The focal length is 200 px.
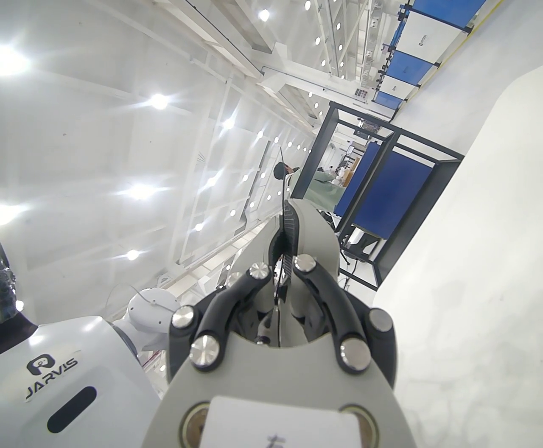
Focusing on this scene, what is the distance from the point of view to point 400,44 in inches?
152.12

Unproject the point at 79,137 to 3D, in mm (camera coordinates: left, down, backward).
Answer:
(2654, -1061, -2408)

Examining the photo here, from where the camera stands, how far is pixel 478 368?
0.654 feet

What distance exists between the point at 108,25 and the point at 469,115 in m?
4.194

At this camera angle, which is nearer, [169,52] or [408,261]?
[408,261]

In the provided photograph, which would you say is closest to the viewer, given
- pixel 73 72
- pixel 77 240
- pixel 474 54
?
pixel 73 72

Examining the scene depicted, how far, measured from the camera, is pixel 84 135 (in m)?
2.447

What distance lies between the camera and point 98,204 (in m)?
3.024

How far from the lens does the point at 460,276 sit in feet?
0.960

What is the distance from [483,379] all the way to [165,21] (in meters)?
4.215

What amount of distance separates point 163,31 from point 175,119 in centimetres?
123.9

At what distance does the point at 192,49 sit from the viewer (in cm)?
310.8

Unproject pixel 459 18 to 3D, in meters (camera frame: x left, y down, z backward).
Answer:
(-2.721, -3.077, -2.758)

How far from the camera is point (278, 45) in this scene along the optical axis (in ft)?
14.594

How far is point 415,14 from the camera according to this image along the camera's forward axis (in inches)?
123.52

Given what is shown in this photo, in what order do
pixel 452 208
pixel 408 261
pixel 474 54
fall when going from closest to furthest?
pixel 452 208
pixel 408 261
pixel 474 54

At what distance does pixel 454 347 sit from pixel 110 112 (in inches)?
150.21

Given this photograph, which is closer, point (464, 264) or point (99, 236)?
point (464, 264)

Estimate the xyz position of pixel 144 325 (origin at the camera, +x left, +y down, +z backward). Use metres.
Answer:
(0.299, 0.236, -0.424)

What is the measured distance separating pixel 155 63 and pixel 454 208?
387.7 centimetres

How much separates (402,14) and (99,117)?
5220 mm

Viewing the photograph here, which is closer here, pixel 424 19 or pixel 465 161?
pixel 465 161

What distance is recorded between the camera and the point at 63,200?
2583mm
